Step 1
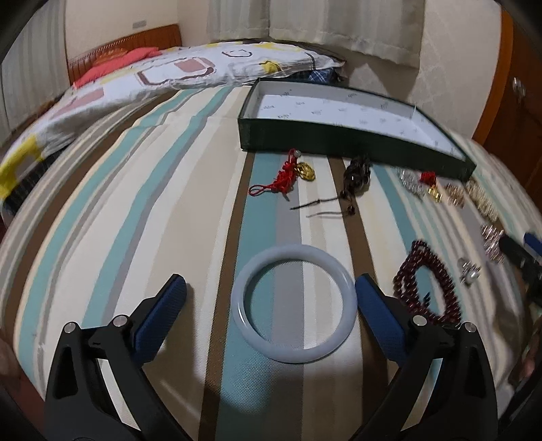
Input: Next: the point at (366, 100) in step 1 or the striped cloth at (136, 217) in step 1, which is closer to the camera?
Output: the striped cloth at (136, 217) in step 1
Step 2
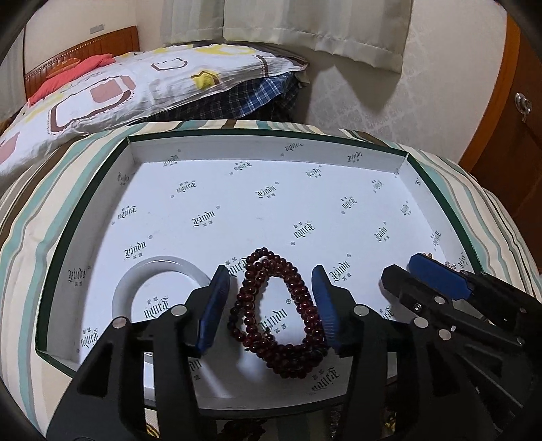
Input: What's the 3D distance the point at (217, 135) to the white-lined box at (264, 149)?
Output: ~2.0 inches
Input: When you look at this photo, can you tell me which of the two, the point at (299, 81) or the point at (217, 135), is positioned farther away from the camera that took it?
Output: the point at (299, 81)
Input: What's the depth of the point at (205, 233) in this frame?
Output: ~5.8 inches
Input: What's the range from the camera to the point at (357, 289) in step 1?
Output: ~4.4 inches
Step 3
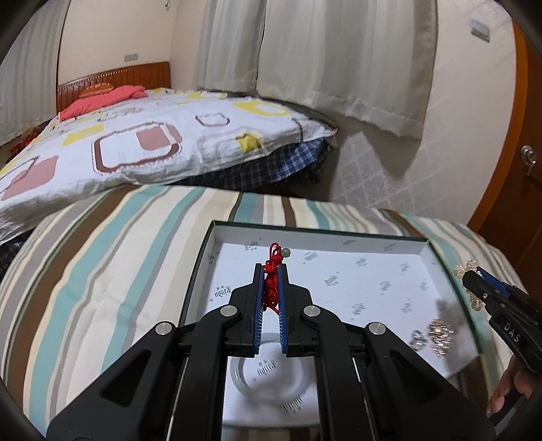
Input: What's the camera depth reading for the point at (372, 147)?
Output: ~30.7 inches
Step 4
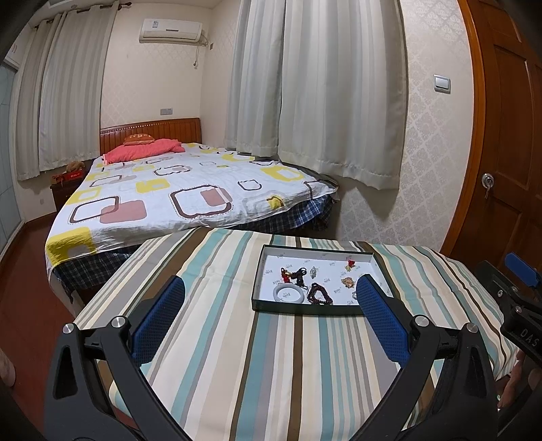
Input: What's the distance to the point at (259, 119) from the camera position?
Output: ~55.7 inches
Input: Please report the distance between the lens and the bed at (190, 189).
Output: ~35.8 inches
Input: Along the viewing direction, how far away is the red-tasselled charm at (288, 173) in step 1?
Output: ~6.8 inches
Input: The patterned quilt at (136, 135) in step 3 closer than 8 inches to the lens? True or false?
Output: false
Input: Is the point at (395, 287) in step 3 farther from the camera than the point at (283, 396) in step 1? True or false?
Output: true
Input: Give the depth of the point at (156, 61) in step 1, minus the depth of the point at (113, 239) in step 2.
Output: 20.8 inches
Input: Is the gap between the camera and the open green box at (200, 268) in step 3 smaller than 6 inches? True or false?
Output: false
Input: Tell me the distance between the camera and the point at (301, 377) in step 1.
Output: ~3.3 inches
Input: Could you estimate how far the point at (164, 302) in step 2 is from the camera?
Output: ~4.3 inches
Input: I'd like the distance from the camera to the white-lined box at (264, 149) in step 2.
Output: ~8.0 inches
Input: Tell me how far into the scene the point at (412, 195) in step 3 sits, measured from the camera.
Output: ~28.7 inches
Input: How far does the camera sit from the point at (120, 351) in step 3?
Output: ~5.0 inches
